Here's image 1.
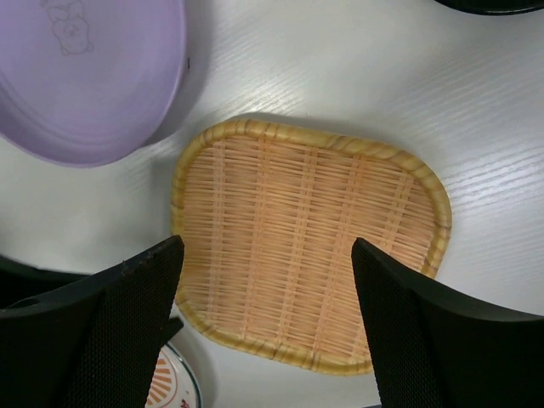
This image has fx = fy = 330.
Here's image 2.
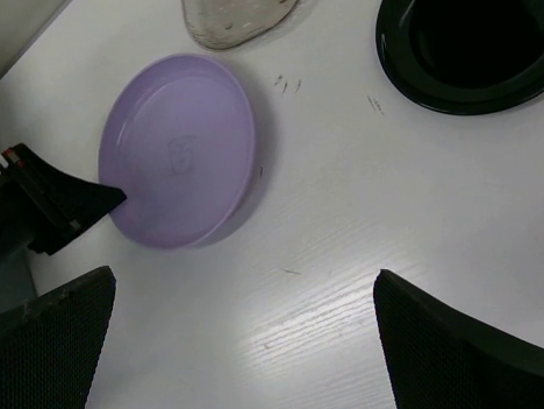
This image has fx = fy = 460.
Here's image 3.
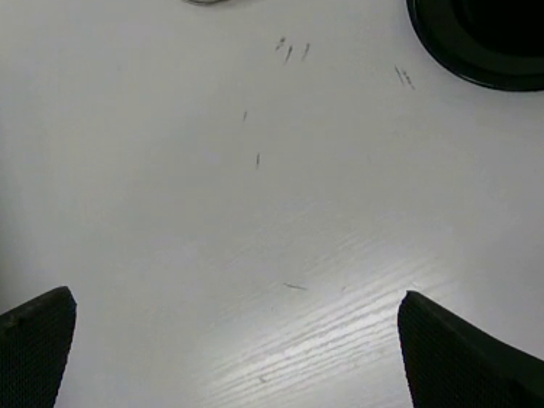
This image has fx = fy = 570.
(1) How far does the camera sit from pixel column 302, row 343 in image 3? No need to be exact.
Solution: about 39cm
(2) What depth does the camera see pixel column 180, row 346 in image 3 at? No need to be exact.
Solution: about 44cm
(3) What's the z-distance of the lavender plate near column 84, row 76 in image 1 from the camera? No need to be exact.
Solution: about 25cm
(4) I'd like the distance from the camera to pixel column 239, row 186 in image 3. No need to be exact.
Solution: about 43cm
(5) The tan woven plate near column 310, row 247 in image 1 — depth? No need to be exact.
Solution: about 26cm
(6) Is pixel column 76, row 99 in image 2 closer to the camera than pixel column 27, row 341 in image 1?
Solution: no
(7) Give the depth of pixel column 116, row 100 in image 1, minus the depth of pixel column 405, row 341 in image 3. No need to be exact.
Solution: 11cm
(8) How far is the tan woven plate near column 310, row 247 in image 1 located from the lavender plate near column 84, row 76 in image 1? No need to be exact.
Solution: about 22cm
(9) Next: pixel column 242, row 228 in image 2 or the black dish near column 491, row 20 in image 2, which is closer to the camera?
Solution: the black dish near column 491, row 20 in image 2
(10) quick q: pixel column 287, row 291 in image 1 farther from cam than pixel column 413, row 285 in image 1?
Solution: yes
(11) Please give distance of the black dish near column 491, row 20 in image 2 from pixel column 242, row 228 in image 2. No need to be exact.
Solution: about 26cm
